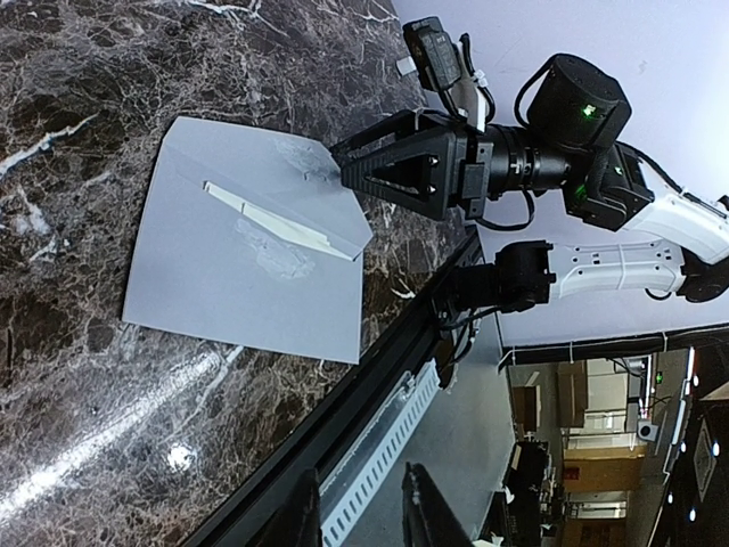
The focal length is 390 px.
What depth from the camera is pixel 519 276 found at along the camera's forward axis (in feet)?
1.558

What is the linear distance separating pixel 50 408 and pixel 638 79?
819 millimetres

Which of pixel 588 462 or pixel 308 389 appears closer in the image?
pixel 308 389

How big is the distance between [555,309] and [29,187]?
2.636ft

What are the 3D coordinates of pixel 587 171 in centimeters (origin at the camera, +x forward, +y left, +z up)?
(27.6, -19.2, 8.5)

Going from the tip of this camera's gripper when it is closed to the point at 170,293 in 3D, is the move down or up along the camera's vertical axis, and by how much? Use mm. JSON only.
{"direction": "up", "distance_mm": 44}

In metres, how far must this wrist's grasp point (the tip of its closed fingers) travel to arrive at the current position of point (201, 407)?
0.154

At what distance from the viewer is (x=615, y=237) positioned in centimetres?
59.9

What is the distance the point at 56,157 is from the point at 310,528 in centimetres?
20.0

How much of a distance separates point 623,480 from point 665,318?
5.818 metres

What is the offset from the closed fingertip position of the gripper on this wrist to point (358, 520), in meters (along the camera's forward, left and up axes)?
(0.223, -0.001, -0.174)

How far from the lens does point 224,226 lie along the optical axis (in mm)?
243

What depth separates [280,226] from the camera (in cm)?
28.6

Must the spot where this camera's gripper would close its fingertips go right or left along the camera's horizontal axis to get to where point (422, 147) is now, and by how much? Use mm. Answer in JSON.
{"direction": "right", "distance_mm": 42}

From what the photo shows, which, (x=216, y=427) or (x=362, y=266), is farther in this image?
(x=362, y=266)

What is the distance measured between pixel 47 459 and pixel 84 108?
18.1 cm

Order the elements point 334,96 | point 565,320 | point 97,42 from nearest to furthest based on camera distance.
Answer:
1. point 97,42
2. point 334,96
3. point 565,320

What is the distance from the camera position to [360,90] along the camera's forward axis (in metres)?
0.424

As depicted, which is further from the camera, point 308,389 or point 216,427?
point 308,389

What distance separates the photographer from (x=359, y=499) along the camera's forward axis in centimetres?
32.2

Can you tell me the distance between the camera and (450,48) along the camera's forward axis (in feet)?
0.757

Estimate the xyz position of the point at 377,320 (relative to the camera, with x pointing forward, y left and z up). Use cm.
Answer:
(38.9, -2.3, -4.6)

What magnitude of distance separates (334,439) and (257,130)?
0.252 meters

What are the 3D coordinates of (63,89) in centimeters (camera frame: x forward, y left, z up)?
(15.4, 15.8, 10.0)

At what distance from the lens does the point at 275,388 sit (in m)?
0.265

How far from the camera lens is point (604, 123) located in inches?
9.38

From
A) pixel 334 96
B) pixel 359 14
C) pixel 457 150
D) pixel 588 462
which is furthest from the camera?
pixel 588 462
